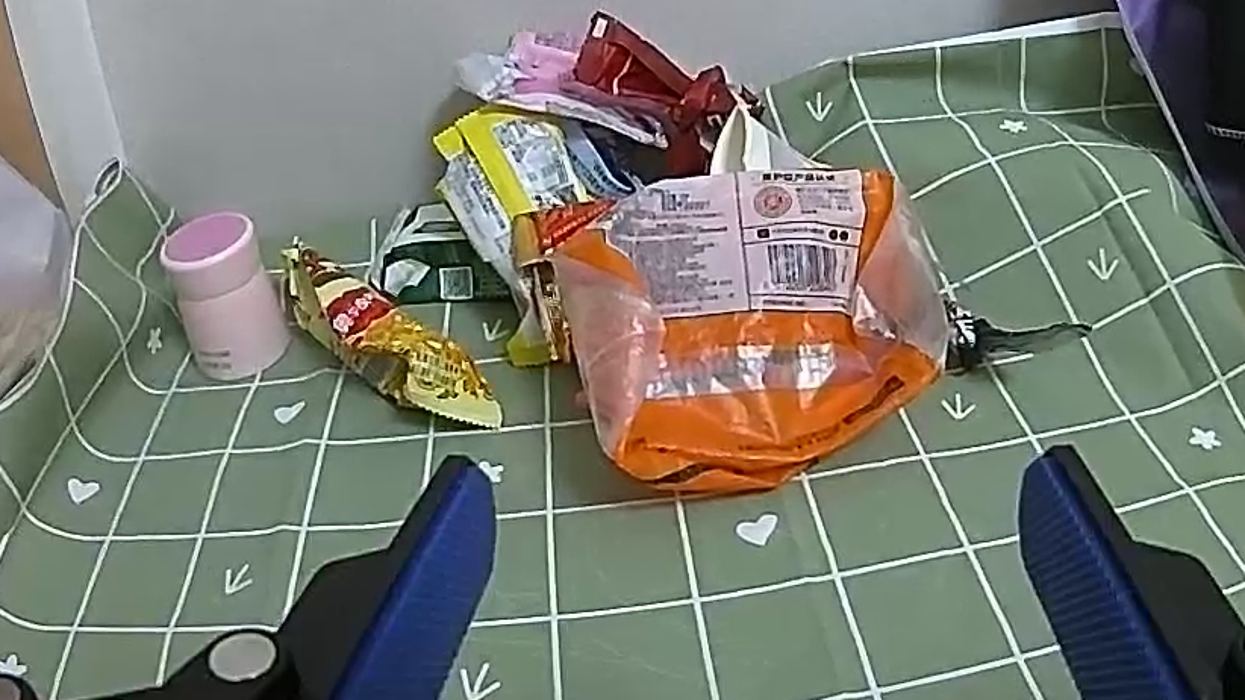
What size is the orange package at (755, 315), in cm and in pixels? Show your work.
Physical size ~ 12.6 cm
Edges: (719, 174), (795, 472)
Size in the image = sqrt((795 - 719)**2 + (472 - 174)**2) = 308 px
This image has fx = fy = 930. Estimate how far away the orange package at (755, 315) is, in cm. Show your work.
Depth = focal length * physical size / size in the image = 930 * 12.6 / 308 = 38.0 cm
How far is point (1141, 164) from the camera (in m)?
0.45
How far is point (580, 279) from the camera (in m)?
0.34
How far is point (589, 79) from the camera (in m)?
0.43
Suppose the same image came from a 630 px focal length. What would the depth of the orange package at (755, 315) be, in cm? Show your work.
Depth = focal length * physical size / size in the image = 630 * 12.6 / 308 = 25.8 cm
